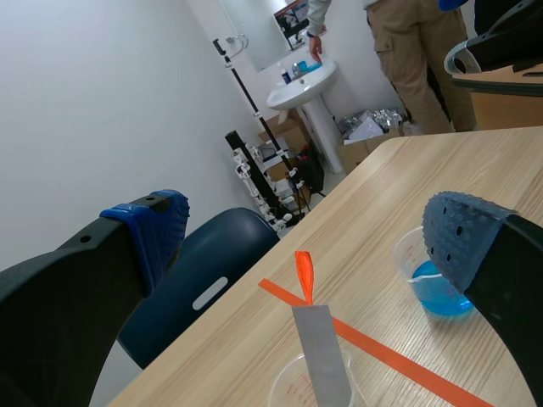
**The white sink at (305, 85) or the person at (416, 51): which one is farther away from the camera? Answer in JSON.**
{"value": "white sink"}

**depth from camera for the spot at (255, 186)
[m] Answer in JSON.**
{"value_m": 2.035}

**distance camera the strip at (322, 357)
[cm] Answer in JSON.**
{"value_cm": 34.6}

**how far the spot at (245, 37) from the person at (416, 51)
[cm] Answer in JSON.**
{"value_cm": 124.6}

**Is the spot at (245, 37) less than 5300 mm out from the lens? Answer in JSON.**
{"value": true}

